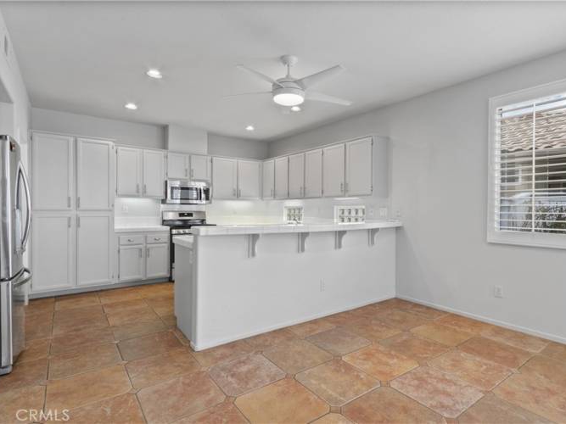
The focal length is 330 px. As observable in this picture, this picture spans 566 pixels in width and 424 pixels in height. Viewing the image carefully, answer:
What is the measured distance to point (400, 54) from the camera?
317 centimetres

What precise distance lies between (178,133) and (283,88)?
145 inches

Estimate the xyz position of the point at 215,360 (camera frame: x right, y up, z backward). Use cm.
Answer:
(-55, -122, -278)

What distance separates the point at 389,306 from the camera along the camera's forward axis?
4.19 m

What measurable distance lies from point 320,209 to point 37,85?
4.31m

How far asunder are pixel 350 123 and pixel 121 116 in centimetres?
375

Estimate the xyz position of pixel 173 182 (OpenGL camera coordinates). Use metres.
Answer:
(-1.95, 0.53, -6.13)

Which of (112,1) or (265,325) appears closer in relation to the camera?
(112,1)

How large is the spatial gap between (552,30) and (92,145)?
18.7 ft

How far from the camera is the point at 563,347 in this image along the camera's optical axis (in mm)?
2888

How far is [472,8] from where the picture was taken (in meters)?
2.41

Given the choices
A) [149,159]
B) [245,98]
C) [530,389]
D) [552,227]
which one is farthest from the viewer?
[149,159]

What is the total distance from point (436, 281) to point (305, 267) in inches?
68.9

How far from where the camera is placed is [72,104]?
5041mm

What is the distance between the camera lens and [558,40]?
280cm

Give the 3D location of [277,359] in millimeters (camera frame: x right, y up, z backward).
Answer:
(-37, -1229, -2790)

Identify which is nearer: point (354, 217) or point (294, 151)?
point (354, 217)

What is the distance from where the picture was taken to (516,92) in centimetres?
329

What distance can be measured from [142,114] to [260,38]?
3224mm

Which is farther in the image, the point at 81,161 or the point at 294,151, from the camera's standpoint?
the point at 294,151

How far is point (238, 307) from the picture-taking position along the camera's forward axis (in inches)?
127

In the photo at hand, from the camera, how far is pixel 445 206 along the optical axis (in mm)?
3981

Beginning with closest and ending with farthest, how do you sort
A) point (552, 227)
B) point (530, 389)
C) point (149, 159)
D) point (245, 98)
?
point (530, 389)
point (552, 227)
point (245, 98)
point (149, 159)
